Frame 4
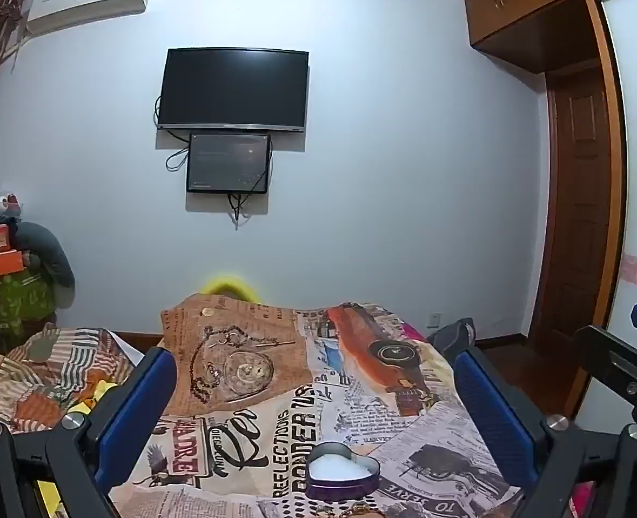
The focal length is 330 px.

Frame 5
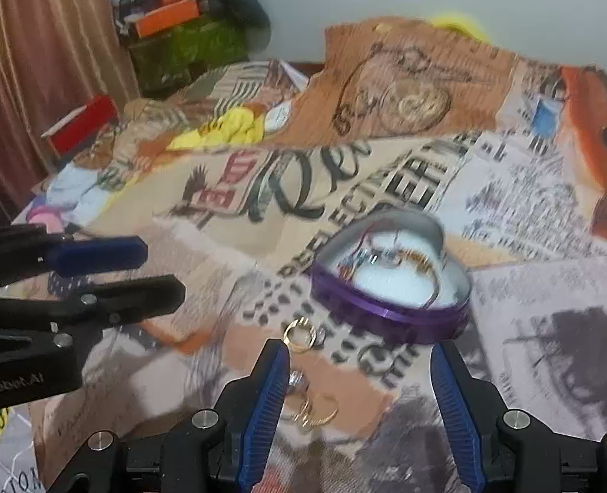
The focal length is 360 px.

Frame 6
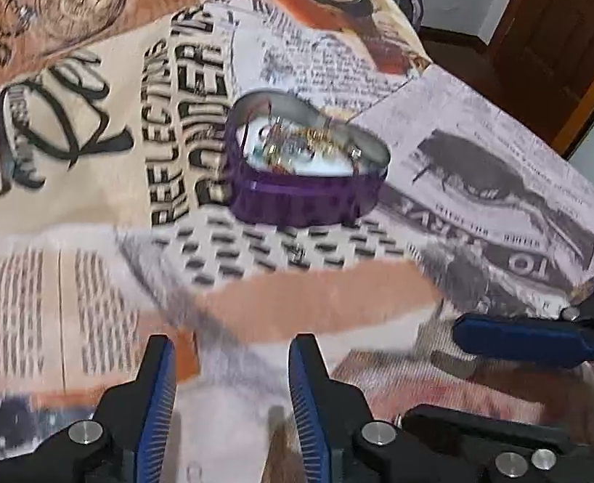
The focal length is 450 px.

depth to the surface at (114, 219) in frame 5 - 42 cm
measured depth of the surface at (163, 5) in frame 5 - 124 cm
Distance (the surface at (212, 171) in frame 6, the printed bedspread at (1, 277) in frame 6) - 13 cm
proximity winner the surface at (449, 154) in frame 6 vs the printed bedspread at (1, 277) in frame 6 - the printed bedspread at (1, 277) in frame 6
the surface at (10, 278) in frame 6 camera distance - 18 cm
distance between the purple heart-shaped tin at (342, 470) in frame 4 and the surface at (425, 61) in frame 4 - 204 cm
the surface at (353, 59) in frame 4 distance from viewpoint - 159 cm
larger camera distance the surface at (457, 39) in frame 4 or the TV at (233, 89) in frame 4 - the surface at (457, 39) in frame 4
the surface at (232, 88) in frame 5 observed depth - 109 cm
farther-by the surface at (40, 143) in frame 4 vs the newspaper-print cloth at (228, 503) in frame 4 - 98 cm
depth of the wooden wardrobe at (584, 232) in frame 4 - 160 cm
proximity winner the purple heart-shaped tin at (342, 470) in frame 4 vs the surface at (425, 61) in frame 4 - the purple heart-shaped tin at (342, 470) in frame 4
